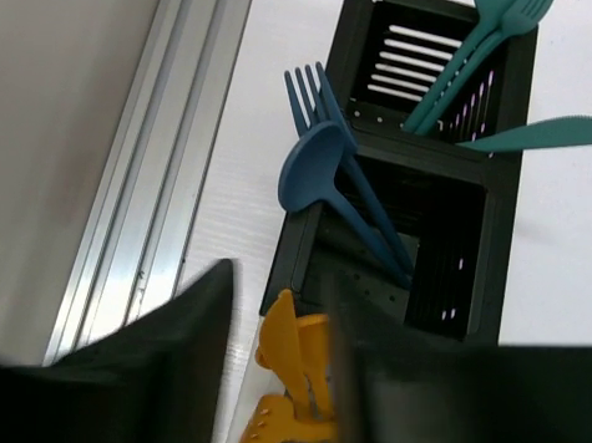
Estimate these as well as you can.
> Between the aluminium rail at (x=167, y=166) and the teal knife at (x=547, y=135), what's the distance?
approximately 0.271 m
> distance from camera to the teal knife at (x=547, y=135)?
approximately 0.214 m
> I'd like the distance from the camera to the black container at (x=497, y=228).
approximately 0.230 m
